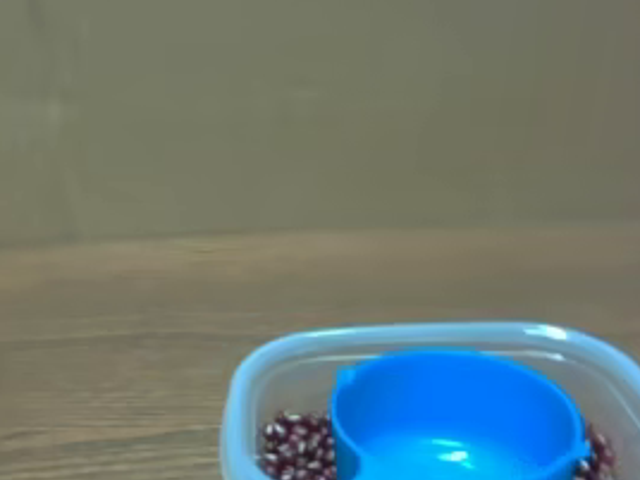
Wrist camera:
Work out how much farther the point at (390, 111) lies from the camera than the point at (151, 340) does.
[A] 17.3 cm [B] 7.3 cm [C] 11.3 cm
[C]
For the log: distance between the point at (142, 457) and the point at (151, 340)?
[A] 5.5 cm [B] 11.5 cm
[B]
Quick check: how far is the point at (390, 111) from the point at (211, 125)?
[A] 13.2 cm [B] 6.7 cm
[A]
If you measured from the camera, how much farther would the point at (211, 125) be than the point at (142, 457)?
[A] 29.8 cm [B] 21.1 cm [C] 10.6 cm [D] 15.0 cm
[B]
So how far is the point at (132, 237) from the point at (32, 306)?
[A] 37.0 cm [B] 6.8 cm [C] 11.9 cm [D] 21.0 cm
[C]
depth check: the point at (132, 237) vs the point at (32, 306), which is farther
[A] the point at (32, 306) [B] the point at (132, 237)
[B]
